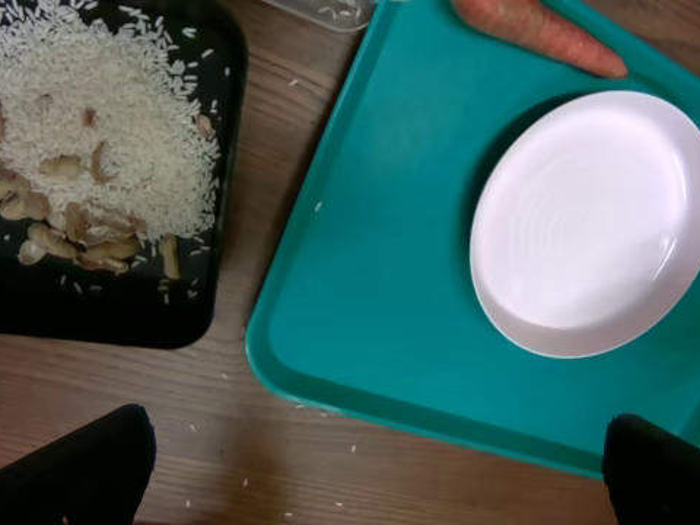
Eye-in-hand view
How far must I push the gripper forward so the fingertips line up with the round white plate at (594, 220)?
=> Estimated 0.244 m.
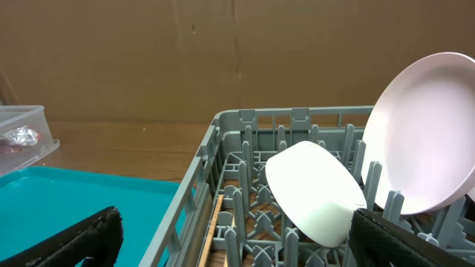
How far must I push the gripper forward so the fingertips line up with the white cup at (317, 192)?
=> Estimated 0.107 m.
